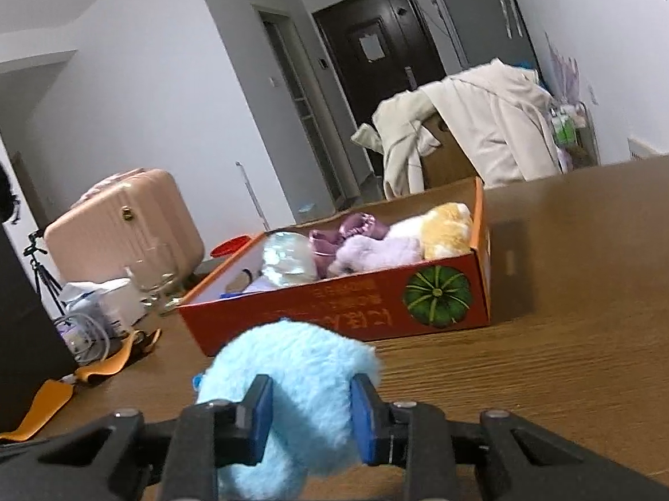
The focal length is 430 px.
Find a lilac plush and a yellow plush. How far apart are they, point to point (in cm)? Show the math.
Lilac plush: pixel (362, 252), depth ≈ 45.8 cm
Yellow plush: pixel (445, 224), depth ≈ 42.6 cm
Offset across the image ≈ 8.9 cm
Depth offset = 45.8 - 42.6 = 3.2 cm
Distance = √(offset across the image² + depth offset²) = √(8.9² + 3.2²) = 9.5 cm
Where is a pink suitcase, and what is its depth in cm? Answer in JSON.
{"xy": [108, 232], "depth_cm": 74.4}
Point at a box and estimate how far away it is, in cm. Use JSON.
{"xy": [384, 304], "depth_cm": 35.9}
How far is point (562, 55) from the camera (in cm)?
167.0
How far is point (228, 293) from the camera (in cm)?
53.8
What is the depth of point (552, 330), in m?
0.295
